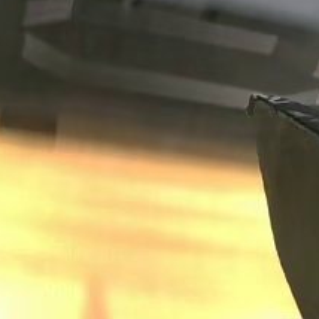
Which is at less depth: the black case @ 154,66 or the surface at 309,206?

The surface at 309,206

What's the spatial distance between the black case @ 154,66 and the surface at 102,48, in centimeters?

3 cm

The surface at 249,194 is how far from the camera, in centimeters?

32 cm

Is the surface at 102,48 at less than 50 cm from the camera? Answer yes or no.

Yes

